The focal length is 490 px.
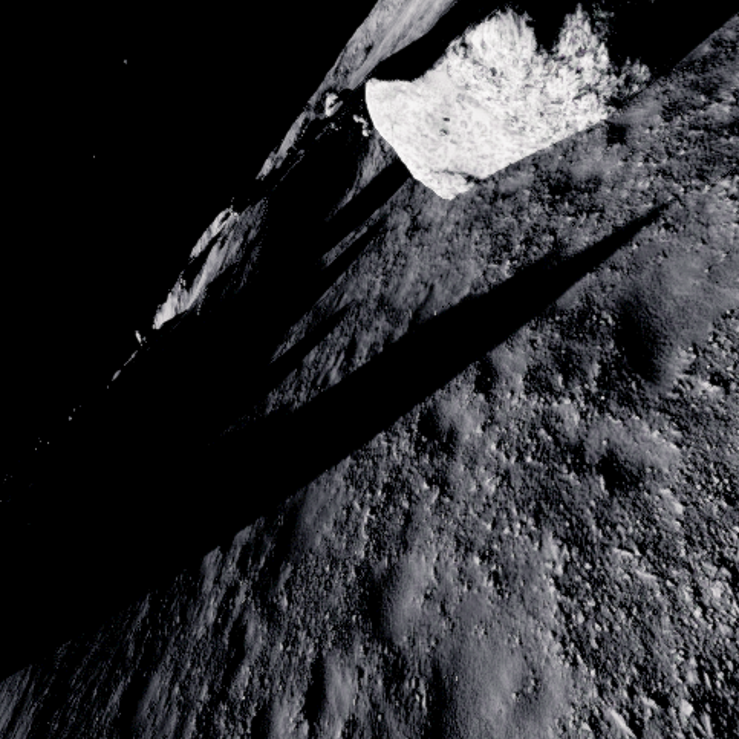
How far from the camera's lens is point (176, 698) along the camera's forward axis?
775cm

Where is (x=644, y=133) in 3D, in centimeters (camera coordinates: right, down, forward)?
(371, -317, 623)

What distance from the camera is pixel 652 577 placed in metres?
3.45

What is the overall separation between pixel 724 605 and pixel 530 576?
1.53 metres

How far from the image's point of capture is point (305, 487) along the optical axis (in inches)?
323

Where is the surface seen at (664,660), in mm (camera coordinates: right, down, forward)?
(1978, 1941, 3143)

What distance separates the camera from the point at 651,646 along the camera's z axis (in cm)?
325

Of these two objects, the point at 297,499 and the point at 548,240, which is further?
the point at 297,499

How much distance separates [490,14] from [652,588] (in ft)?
25.0

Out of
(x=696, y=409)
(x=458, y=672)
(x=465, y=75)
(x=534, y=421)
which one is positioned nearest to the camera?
(x=696, y=409)

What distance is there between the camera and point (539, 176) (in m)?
7.83

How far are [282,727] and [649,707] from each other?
425 centimetres

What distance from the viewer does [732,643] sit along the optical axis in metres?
2.90

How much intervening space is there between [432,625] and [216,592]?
198 inches

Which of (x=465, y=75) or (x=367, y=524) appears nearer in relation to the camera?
(x=367, y=524)

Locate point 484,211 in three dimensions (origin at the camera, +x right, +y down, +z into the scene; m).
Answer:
(2.10, -2.87, 8.69)

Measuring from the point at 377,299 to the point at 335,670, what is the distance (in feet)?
22.4

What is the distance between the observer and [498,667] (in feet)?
13.3

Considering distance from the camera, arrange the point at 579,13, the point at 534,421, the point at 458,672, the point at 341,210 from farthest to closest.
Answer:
1. the point at 341,210
2. the point at 579,13
3. the point at 534,421
4. the point at 458,672

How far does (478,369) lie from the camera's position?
6.34 m

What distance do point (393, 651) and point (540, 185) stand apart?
686 cm

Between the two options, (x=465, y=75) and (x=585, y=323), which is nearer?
(x=585, y=323)

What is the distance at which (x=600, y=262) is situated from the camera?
559 centimetres
